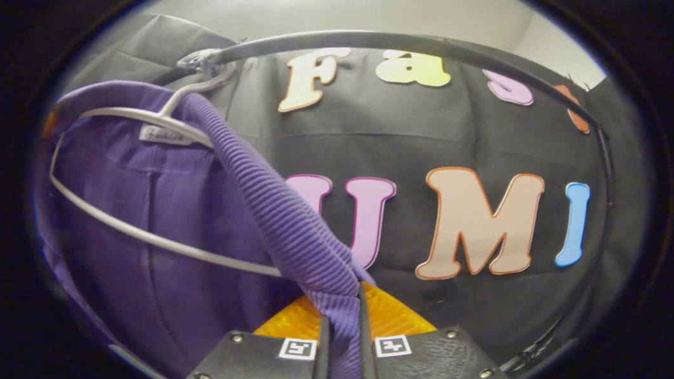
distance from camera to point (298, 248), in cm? 10.3 cm
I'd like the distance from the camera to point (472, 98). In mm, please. 461 mm
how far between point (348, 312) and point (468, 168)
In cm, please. 49.6 cm
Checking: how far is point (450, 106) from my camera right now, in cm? 47.6 cm
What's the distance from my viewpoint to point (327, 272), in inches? 4.1 in
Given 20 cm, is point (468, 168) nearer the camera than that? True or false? false
